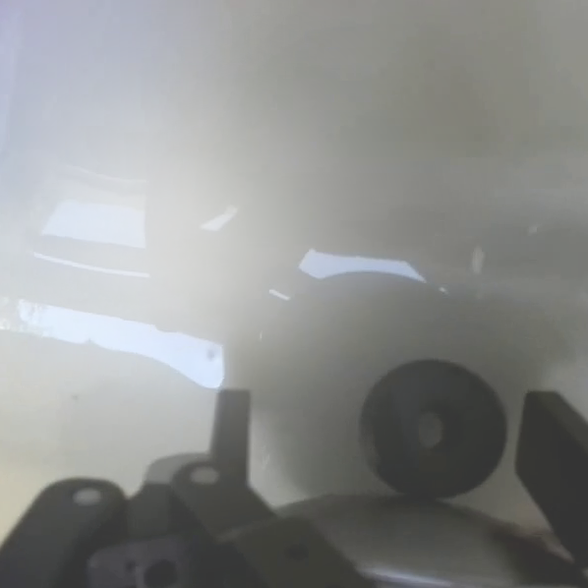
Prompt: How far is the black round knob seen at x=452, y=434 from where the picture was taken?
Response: 6.5 inches.

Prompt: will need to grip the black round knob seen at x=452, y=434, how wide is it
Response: 1.3 inches.

